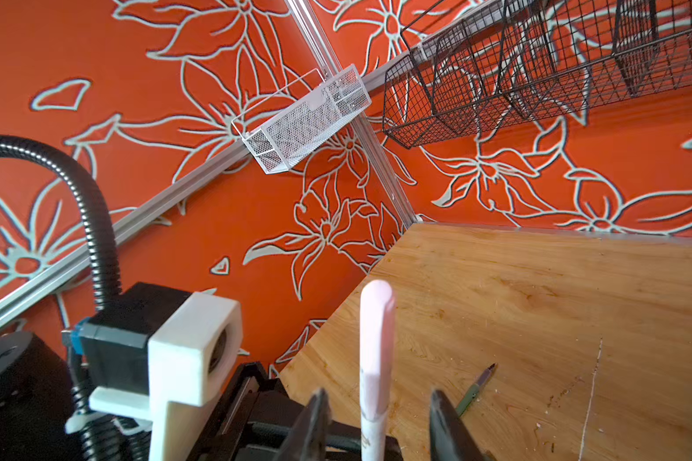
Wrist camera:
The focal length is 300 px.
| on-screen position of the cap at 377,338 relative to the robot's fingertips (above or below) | above |
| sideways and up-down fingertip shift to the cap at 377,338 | 0.0 in to the right and 0.4 in up |
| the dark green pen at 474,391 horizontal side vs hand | right |
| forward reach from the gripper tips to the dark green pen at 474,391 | 8.8 in |
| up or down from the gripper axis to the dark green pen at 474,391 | down |
